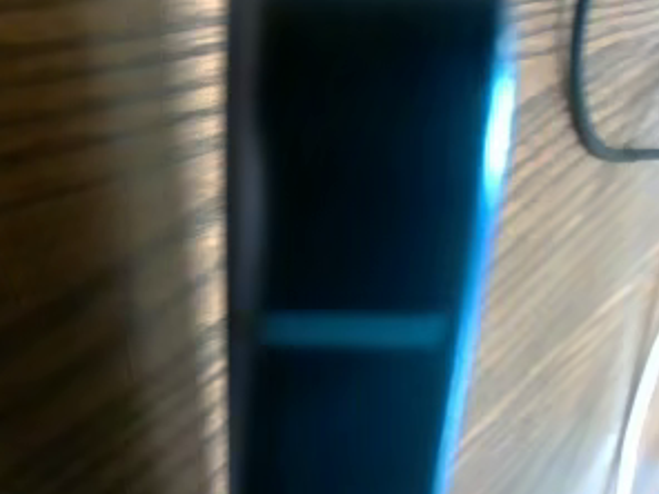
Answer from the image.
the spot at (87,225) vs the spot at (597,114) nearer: the spot at (87,225)
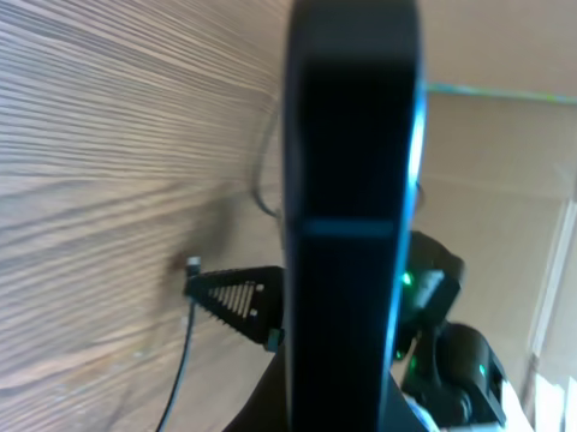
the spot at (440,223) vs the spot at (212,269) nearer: the spot at (212,269)
